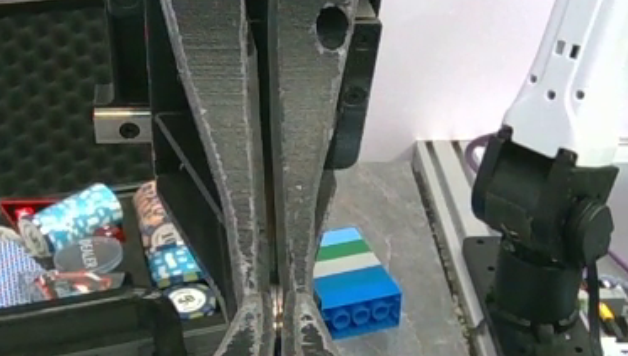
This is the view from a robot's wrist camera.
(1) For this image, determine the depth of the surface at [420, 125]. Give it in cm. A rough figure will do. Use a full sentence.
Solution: From the lens, the surface at [420, 125] is about 84 centimeters away.
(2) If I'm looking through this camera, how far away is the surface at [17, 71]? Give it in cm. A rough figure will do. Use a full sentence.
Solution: The distance between the lens and the surface at [17, 71] is 67 centimeters.
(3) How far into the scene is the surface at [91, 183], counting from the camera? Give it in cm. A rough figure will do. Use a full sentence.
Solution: The distance between the lens and the surface at [91, 183] is 64 centimeters.
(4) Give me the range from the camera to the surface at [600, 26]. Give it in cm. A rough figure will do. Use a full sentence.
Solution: From the look of it, the surface at [600, 26] is 44 centimeters from the camera.
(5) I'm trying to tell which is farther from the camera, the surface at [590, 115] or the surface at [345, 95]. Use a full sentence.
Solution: Of the surface at [590, 115] and the surface at [345, 95], the more remote from the camera is the surface at [590, 115].
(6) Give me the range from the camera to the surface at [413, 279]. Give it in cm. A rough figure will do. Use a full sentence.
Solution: The camera sees the surface at [413, 279] at a depth of 61 centimeters.
